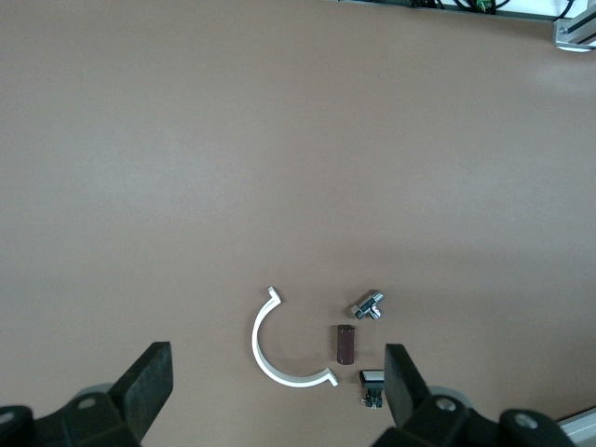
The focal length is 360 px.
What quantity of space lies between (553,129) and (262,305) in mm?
594

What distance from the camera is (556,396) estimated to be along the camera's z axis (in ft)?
2.15

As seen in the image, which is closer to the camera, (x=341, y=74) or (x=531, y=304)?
(x=341, y=74)

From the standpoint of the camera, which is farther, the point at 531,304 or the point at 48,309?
the point at 531,304

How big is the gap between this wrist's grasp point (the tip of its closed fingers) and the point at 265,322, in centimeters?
46.9

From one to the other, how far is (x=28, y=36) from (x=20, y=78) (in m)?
0.07

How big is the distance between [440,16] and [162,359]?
0.69 metres

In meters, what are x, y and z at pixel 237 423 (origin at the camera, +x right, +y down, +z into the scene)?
(-0.110, 0.342, 0.627)

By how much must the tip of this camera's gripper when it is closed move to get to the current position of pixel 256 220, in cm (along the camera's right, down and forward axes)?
(-6.4, -7.4, 44.5)

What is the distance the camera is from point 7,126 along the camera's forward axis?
1.905 ft

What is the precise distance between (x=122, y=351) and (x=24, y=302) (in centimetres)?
18.0

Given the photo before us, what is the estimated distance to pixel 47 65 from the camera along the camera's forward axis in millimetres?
579

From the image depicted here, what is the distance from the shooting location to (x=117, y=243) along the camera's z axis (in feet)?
1.97

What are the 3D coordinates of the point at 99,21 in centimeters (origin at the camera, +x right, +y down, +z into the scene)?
(-32.7, -33.3, 57.9)

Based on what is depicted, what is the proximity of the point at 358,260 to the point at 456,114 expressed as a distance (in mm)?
303

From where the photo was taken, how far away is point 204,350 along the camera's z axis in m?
0.62

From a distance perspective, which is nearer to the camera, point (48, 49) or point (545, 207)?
point (48, 49)

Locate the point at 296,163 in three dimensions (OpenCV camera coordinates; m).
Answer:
(-0.007, -0.108, 0.608)

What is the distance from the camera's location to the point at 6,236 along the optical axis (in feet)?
1.94

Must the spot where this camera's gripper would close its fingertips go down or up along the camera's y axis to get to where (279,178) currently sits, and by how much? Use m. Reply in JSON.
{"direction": "up", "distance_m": 0.145}

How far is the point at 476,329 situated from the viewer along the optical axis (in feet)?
2.10

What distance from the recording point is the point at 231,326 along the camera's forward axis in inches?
24.29

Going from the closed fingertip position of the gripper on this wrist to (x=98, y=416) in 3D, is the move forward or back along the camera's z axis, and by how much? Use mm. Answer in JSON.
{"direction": "back", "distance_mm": 66}

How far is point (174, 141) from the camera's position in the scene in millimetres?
595

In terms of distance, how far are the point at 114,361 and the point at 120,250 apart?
0.19 metres
